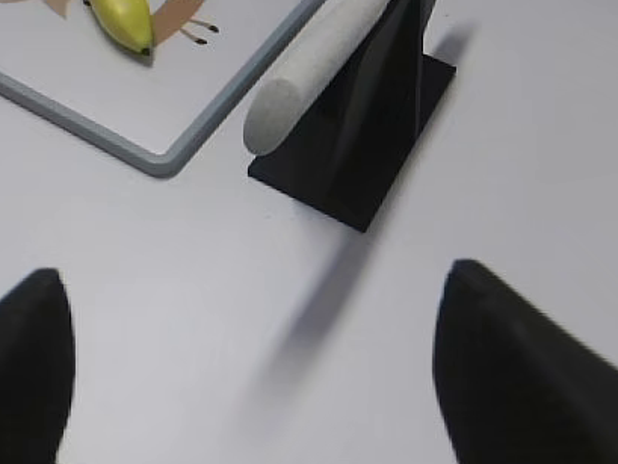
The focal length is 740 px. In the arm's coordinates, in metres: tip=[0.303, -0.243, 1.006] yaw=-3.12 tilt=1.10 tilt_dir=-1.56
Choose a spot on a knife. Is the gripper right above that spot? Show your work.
Knife: pixel (325, 55)
Where the gripper would land: below the image
Gap right in the image: about 0.030 m
Gap up in the image: about 0.158 m
Image right, in the arm's axes = (cos(yaw), sin(yaw)) = (cos(-3.12), sin(-3.12)) = (-1.000, -0.022)
Image up, in the arm's axes = (-sin(yaw), cos(yaw)) = (0.022, -1.000)
Move = gap right * image right + gap up * image up = 0.030 * (-1.000, -0.022) + 0.158 * (0.022, -1.000) = (-0.027, -0.159) m
New position = tip + move = (0.303, -0.243) + (-0.027, -0.159) = (0.276, -0.402) m
Length of the move = sqrt((-0.027)^2 + (-0.159)^2) = 0.161 m
Lined up (within 0.02 m)? 0.161 >= 0.02, so no
